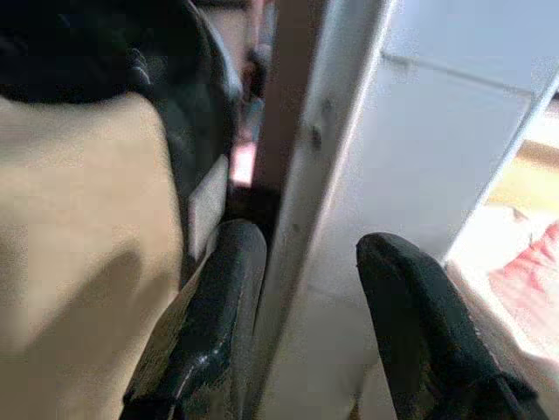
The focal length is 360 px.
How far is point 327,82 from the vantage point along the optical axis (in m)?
0.344

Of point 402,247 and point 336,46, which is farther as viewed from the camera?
point 336,46

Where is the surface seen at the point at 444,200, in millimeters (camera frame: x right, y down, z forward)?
(148, -8, 324)

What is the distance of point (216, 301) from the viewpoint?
6.5 cm

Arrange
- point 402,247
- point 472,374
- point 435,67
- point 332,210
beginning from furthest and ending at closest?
point 332,210 → point 435,67 → point 402,247 → point 472,374

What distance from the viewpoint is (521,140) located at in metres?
0.276

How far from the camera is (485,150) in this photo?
11.38 inches

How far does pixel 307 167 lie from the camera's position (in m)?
0.390

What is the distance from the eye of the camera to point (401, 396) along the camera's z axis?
73 millimetres

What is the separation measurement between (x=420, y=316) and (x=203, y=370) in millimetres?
40

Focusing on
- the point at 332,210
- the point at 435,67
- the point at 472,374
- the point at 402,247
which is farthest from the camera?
the point at 332,210

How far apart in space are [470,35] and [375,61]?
6.7 centimetres

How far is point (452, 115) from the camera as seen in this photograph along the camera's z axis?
282 millimetres

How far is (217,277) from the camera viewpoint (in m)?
0.071

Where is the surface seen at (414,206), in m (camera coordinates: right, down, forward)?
(0.125, -0.003, 0.337)

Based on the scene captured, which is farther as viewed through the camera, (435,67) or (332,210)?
(332,210)

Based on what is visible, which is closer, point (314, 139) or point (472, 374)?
point (472, 374)

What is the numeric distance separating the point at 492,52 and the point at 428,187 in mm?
117

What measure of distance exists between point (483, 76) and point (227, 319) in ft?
0.914

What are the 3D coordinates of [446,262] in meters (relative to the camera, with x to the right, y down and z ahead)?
(0.168, 0.055, 0.362)

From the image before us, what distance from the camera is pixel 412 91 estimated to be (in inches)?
11.14

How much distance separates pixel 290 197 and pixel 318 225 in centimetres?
5.4

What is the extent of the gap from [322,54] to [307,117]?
62 millimetres
